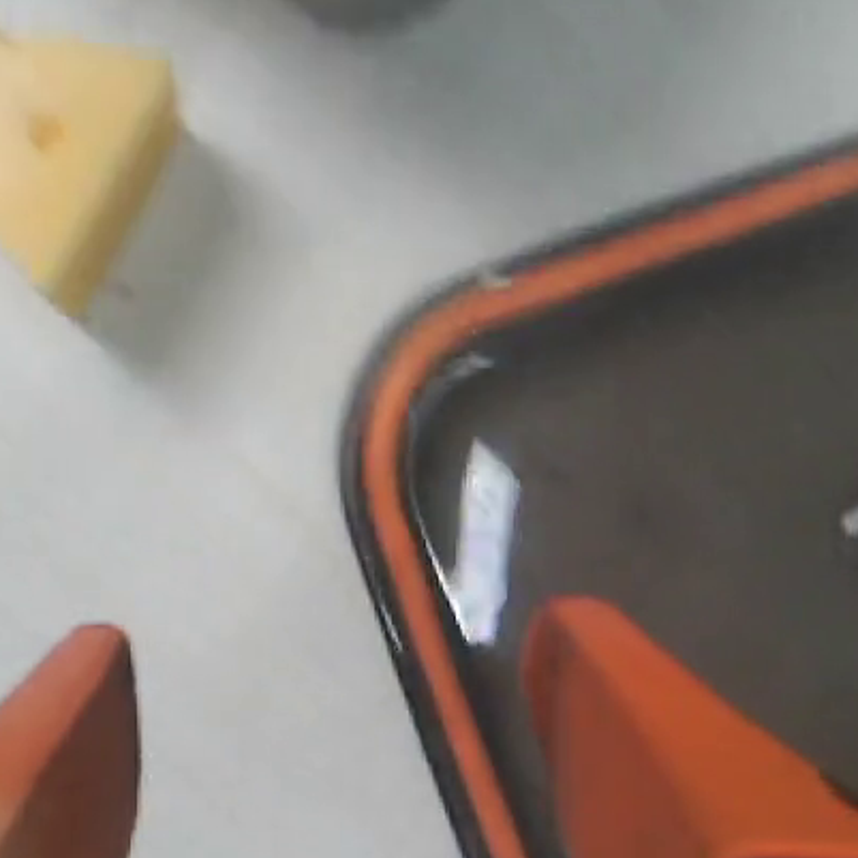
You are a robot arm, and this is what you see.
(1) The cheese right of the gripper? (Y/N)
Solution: N
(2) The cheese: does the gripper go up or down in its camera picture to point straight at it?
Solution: up
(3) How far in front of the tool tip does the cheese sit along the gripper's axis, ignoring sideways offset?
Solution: 10.0 cm
